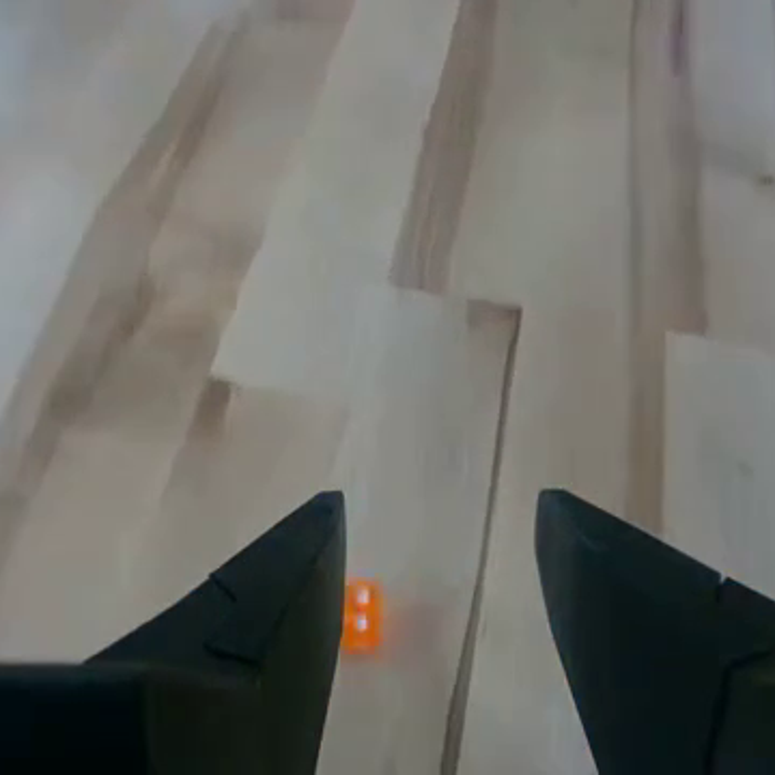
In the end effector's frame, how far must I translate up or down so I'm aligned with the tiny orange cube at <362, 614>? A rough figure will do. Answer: 2 inches down.
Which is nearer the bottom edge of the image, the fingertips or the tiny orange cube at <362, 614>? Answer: The tiny orange cube at <362, 614>.
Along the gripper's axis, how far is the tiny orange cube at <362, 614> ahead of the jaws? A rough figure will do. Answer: 2 inches.
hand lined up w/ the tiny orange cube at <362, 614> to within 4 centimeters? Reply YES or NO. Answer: NO.
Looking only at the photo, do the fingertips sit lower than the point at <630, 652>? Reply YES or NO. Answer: NO.
